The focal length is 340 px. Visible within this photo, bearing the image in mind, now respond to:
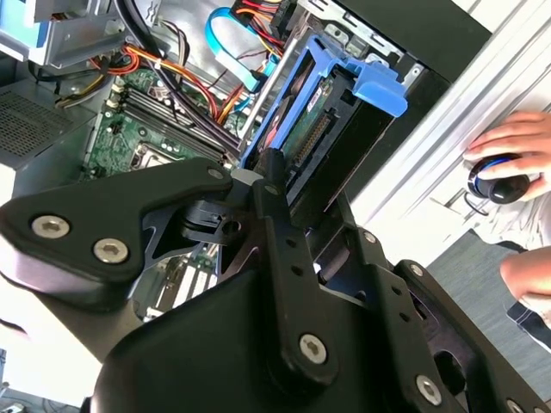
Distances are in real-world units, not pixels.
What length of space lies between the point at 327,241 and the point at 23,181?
0.32 m

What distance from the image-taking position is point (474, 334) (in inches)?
3.76

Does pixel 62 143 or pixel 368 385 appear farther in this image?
pixel 62 143

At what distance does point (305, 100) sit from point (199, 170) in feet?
0.20

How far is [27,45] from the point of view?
9.20 inches

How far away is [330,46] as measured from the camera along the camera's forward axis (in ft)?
0.49

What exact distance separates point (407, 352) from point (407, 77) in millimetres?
205

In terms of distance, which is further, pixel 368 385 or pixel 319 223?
pixel 319 223

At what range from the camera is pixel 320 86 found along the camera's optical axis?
0.439 ft

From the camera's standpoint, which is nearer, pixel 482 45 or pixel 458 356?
pixel 458 356

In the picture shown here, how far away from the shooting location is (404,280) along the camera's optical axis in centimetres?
10.1

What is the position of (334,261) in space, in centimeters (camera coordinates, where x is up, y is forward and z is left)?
(-2.2, 12.8, -2.2)

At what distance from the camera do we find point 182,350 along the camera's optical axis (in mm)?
61

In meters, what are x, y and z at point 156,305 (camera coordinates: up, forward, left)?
(-0.130, 0.439, 0.153)

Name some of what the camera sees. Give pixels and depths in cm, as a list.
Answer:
- disk [320,115]: 12.9 cm

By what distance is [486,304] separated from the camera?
71.08 inches

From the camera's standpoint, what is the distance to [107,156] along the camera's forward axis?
44.1 cm

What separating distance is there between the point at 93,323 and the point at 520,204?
0.81 meters
